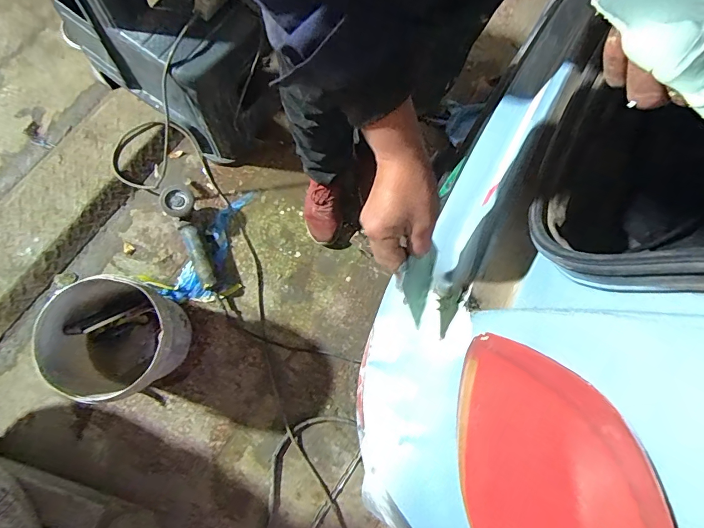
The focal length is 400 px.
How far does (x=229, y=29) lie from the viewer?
2.941 feet

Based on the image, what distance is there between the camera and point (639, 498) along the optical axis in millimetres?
218

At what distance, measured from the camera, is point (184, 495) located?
1.019 metres

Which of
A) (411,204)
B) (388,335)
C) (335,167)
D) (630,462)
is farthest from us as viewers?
(335,167)

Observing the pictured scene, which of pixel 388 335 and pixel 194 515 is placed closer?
pixel 388 335

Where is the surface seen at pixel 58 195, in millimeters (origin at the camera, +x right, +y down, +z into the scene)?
(-807, -189, 1096)

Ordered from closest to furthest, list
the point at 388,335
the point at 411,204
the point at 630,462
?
the point at 630,462 < the point at 411,204 < the point at 388,335

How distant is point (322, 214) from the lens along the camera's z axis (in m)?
1.137

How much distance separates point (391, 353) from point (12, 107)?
1.315 m

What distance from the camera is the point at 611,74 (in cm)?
25.1

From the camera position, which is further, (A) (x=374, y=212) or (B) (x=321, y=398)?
(B) (x=321, y=398)

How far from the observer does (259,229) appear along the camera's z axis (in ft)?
3.831

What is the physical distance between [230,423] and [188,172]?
717 mm

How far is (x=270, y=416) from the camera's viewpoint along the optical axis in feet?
3.459

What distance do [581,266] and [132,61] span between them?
1071 mm

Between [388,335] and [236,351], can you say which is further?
[236,351]

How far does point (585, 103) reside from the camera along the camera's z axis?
1.708 feet

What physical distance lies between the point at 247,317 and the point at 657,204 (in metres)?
0.932

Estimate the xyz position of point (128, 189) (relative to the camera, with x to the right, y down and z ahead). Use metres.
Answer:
(-0.639, -0.214, 1.142)

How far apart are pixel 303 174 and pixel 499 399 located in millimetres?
986

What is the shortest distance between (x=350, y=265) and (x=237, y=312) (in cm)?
34.2

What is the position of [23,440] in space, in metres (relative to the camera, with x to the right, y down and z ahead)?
(-0.818, 0.440, 0.994)

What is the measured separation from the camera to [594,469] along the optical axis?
0.782ft
